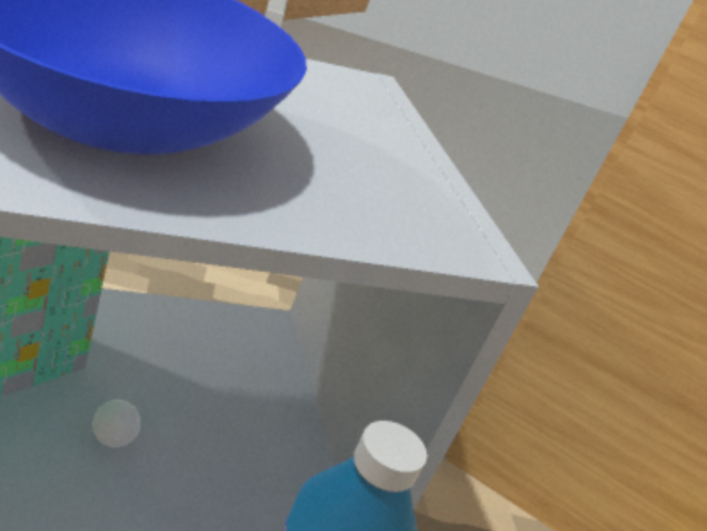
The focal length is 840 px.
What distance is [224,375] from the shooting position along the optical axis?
24.25 inches

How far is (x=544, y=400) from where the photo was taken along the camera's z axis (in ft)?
1.93

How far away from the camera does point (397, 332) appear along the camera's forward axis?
1.702ft

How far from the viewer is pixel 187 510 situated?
1.654ft

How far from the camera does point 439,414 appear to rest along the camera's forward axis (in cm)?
45.8

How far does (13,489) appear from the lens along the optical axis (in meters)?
0.47

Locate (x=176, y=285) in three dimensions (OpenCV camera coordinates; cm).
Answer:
(-15.2, 1.7, 70.8)

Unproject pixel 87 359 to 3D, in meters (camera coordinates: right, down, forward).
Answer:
(-0.189, 0.067, 0.580)

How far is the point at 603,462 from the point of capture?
0.58 meters

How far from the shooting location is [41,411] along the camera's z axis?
52.7cm

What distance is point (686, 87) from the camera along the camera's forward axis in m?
0.48
